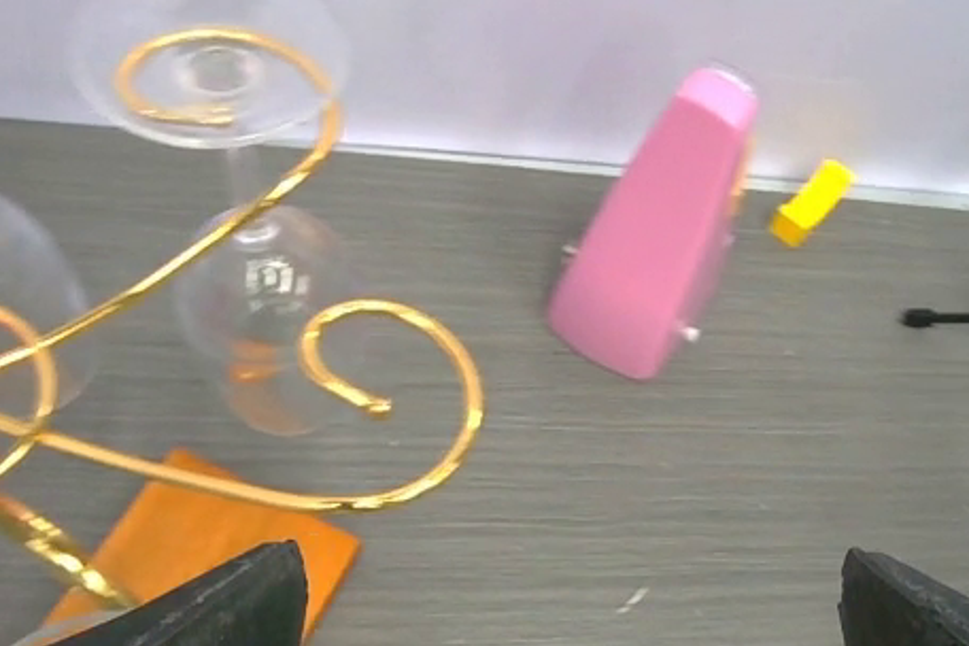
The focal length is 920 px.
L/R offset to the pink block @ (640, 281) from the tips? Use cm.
Right by 3.7 cm.
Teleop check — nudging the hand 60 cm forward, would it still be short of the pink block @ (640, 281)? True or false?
False.
